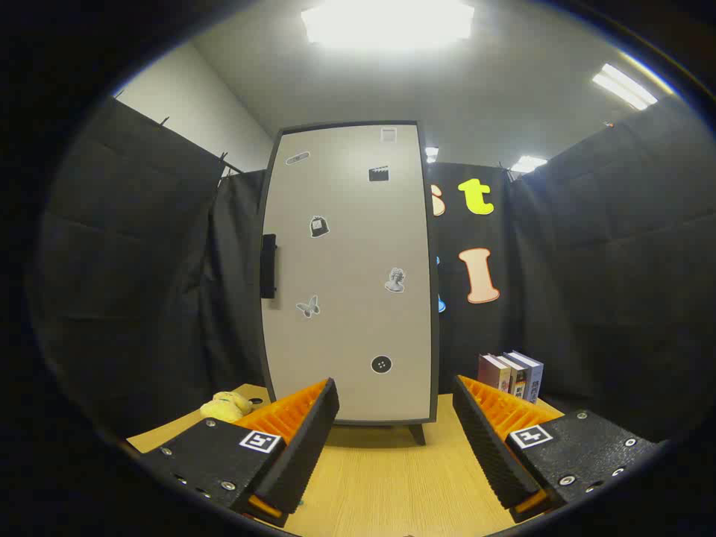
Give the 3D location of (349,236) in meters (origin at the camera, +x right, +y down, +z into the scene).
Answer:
(-0.018, -0.070, 0.471)

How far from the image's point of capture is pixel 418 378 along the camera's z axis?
0.428 m

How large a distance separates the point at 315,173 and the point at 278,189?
0.307ft

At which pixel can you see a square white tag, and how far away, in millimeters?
(260, 441), 65 millimeters

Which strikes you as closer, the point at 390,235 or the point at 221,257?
the point at 390,235

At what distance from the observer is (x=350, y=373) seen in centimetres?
44.7

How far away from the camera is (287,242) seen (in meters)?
0.491

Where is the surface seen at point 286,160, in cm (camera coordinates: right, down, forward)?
(-18.0, -29.3, 51.8)

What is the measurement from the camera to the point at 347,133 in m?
0.501

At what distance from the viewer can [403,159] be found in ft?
1.542

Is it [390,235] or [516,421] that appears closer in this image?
[516,421]

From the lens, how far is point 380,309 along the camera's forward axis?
1.475 feet

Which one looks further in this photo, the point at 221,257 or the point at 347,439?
the point at 221,257

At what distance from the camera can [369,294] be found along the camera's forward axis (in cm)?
45.5

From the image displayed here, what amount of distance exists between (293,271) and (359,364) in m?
0.246

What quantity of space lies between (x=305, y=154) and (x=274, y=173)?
0.088m

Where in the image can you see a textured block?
(588, 450)

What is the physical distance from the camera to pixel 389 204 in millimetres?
464

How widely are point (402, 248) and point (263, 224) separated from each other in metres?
0.304
